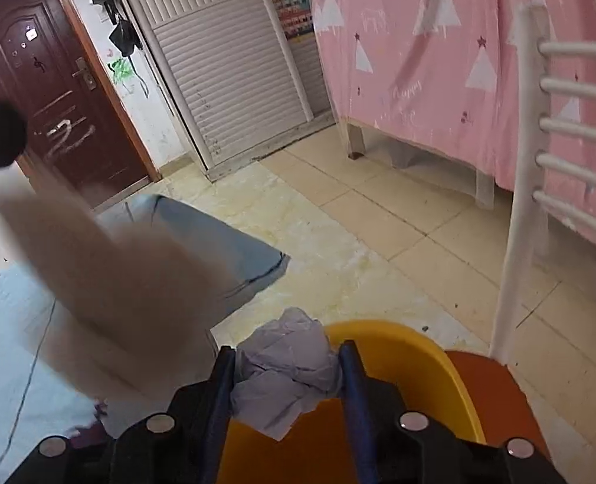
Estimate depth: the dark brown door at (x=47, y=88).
The depth is 195.0 cm.

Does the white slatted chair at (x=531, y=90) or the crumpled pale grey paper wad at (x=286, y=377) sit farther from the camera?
The white slatted chair is more distant.

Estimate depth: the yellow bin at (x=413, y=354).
Roughly 25.6 cm.

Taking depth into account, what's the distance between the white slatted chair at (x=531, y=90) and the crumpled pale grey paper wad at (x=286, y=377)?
That's roughly 31.0 cm.

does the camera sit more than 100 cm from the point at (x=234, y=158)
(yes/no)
yes

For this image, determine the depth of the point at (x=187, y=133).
The point at (x=187, y=133) sits about 200.5 cm away.

